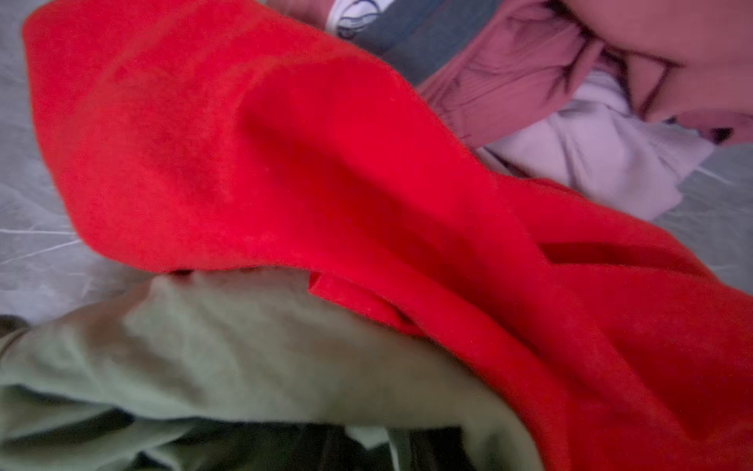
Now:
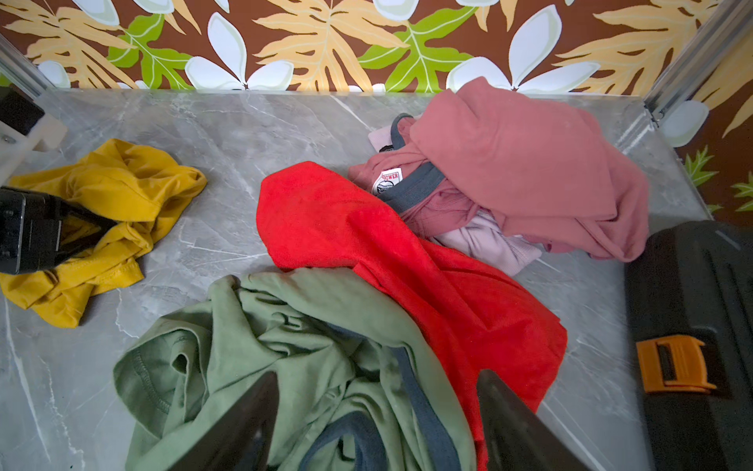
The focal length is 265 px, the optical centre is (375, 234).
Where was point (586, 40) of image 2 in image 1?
out of view
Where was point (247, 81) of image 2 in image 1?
out of view
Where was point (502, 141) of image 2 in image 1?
out of view
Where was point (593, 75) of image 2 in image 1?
out of view
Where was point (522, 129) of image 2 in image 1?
out of view
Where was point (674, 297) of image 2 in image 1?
out of view
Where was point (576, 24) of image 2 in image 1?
out of view
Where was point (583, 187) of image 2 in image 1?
out of view
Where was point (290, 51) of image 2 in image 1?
out of view
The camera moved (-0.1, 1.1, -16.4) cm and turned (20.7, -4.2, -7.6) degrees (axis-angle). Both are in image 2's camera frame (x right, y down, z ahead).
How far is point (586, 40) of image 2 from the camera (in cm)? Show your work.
Same point in image 1: out of view, so can't triangulate
Depth ≈ 38.9 cm
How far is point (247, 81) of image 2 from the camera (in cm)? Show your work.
Same point in image 1: out of view, so can't triangulate
Depth ≈ 52.0 cm
